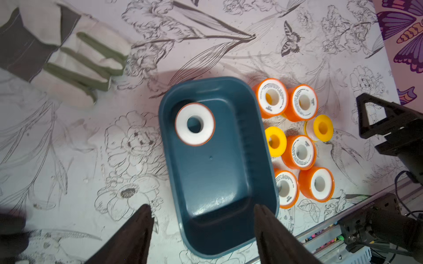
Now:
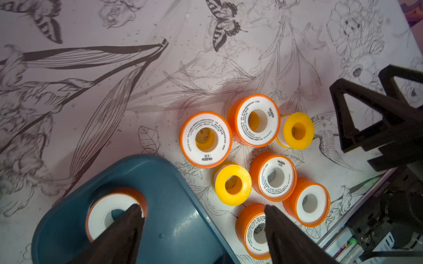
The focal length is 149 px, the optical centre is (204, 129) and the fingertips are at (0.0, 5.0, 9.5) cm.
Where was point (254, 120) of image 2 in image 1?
[301, 102]
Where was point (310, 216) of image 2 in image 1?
[317, 193]
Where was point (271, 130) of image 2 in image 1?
[310, 112]
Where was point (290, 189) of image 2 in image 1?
[308, 165]
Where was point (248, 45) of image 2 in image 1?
[301, 62]
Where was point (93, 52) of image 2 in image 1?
[212, 20]
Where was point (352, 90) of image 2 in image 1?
[373, 99]
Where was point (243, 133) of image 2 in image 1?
[294, 105]
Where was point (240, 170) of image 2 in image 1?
[281, 133]
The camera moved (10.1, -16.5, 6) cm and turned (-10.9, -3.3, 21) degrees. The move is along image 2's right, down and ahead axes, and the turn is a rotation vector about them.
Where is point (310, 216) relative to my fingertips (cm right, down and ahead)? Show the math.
Match in image 1: (317, 193)
Lens distortion: small
Without the rotation = (317, 193) rotated by (10.9, 3.3, -21) degrees = (337, 119)
Shift in y = 119 - 216 = -97 px
Pixels from centre = 119 - 129 = -10 px
Depth = (focal length × move down - pixels from centre × move ahead) / shift = (149 × (-16.5) - (-10) × 6) / (-97) = (-2458.5 - (-60)) / (-97) = -2398.5 / (-97) = 24.7 cm
Right of the camera ≈ 17.7 cm
Down from the camera ≈ 13.5 cm
From the fingertips = (right, down, depth) - fingertips = (17.7, 13.5, 24.7) - (0.0, 5.0, 9.5) = (17.7, 8.5, 15.2) cm
If I closed now, would that point be between the fingertips? no
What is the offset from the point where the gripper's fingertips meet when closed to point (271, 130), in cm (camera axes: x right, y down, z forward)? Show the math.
Match in image 1: (310, 112)
Lens distortion: small
Without the rotation = (310, 112) rotated by (10.9, 3.3, -21) degrees = (311, 38)
Shift in y = 38 - 130 = -92 px
Pixels from centre = 38 - 129 = -91 px
Depth = (focal length × move down - pixels from centre × move ahead) / shift = (149 × (-16.5) - (-91) × 6) / (-92) = (-2458.5 - (-546)) / (-92) = -1912.5 / (-92) = 20.8 cm
Right of the camera = (x - centre x) × depth / focal length = (271 - 204) × 20.8 / 149 = 9.4 cm
Down from the camera = (y - centre y) × depth / focal length = (130 - 129) × 20.8 / 149 = 0.1 cm
From the fingertips = (right, down, depth) - fingertips = (9.4, 0.1, 20.8) - (0.0, 5.0, 9.5) = (9.4, -4.9, 11.3) cm
If I closed now, would that point be between the fingertips? no
